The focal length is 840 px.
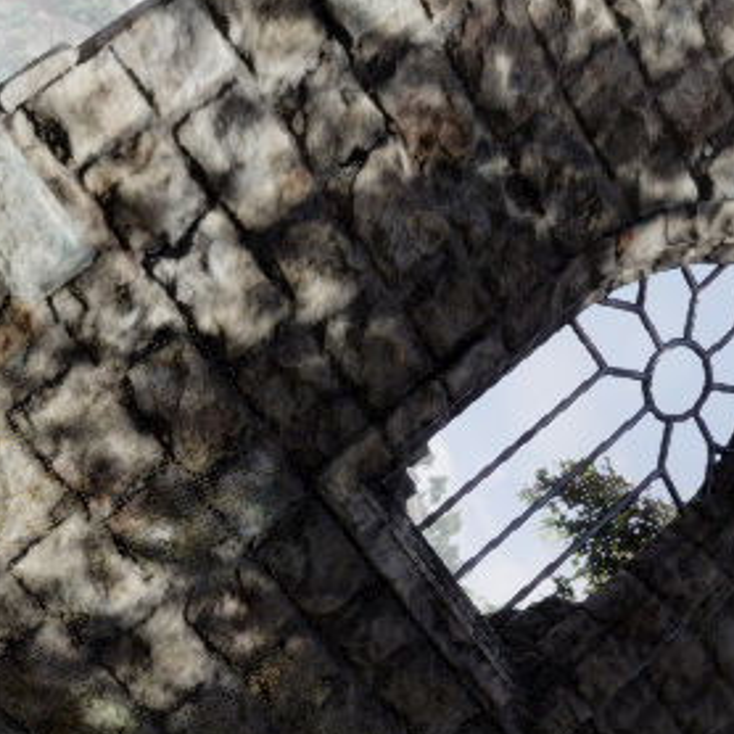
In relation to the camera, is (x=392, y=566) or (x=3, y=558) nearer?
(x=3, y=558)

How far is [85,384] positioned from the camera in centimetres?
350

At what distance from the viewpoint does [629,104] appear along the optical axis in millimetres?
4302

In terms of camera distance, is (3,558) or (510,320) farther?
(510,320)

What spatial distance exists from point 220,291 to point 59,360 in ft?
2.37

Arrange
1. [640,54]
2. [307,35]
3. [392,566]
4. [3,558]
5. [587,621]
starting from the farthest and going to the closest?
[587,621], [640,54], [392,566], [307,35], [3,558]

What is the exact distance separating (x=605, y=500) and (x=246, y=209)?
7.12 metres

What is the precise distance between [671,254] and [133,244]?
9.11 ft

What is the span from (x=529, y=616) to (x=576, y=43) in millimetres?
5427

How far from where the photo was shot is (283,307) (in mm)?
3772

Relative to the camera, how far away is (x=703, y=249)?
4.66 metres

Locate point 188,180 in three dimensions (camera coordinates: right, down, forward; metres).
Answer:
(-0.73, -0.74, 3.59)

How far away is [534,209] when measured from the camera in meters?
4.17

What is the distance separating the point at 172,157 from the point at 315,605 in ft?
6.85

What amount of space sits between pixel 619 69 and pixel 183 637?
11.1ft

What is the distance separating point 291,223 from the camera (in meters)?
3.76

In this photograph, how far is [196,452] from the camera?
368 cm

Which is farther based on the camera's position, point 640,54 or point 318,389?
point 640,54

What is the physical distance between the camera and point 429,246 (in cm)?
399

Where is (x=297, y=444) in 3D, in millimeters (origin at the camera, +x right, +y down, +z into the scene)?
(-322, 368, 3839)

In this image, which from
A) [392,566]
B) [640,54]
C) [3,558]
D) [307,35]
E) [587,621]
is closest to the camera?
[3,558]

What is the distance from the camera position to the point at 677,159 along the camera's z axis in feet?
14.5

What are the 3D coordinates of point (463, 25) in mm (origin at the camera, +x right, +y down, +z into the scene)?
(424, -1486, 3965)
